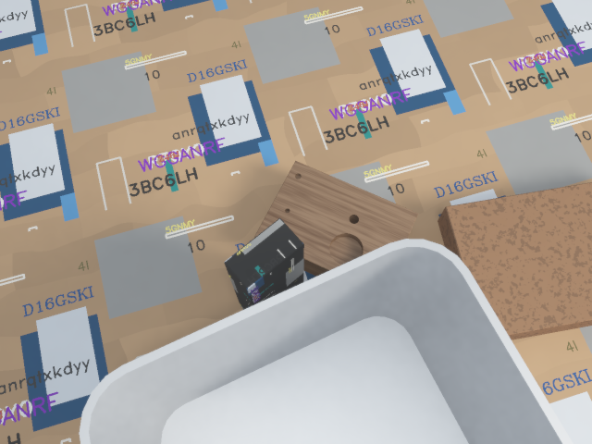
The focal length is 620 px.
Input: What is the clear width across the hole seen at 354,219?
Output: ~0.009 meters
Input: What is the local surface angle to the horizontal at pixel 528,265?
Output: ~0°
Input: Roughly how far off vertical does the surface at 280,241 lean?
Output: ~90°
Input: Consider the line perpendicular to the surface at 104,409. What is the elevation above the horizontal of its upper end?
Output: ~0°
